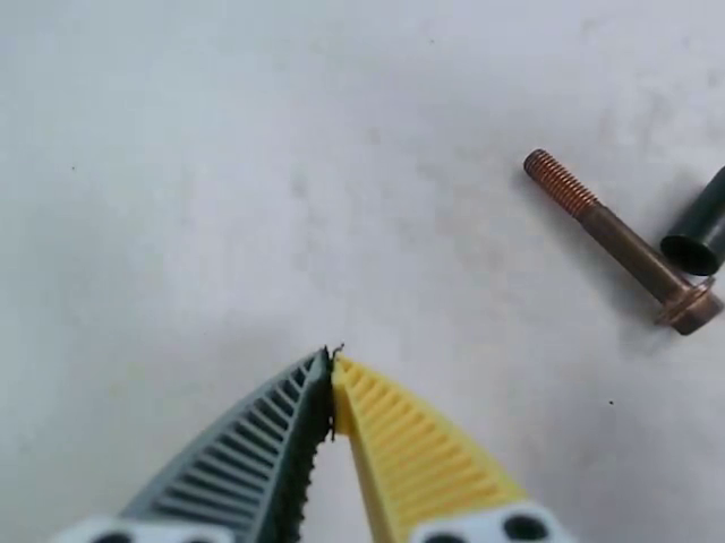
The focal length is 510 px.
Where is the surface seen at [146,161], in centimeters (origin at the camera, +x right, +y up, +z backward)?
(-8.6, 4.5, -20.4)

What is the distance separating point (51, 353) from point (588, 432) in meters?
0.177

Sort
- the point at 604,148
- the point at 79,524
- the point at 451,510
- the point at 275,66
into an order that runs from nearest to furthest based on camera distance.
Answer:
the point at 451,510 → the point at 79,524 → the point at 604,148 → the point at 275,66

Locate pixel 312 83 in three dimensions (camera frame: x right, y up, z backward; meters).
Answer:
(-0.021, 0.078, -0.208)

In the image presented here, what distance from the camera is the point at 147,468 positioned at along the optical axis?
160 mm

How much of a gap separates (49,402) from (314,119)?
0.138 m

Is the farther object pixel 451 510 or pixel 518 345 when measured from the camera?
pixel 518 345

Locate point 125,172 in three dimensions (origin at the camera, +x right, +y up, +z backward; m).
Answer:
(-0.094, 0.040, -0.203)

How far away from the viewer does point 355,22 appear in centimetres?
21.6

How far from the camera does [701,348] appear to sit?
15.6 centimetres

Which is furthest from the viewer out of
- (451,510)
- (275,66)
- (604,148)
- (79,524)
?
(275,66)

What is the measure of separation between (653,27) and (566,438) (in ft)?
0.524

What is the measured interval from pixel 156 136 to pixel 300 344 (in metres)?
0.108

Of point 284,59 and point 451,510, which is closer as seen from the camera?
point 451,510

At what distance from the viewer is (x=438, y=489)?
86mm

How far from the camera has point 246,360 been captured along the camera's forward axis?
0.170 meters

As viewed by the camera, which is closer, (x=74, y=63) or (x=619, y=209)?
(x=619, y=209)

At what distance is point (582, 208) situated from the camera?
16.7 centimetres

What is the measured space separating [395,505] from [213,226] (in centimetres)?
13.4

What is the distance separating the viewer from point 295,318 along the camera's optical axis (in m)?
0.173

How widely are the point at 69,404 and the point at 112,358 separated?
0.064 ft

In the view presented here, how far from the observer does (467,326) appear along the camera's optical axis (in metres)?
0.166

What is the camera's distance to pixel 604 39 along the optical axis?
0.198 m
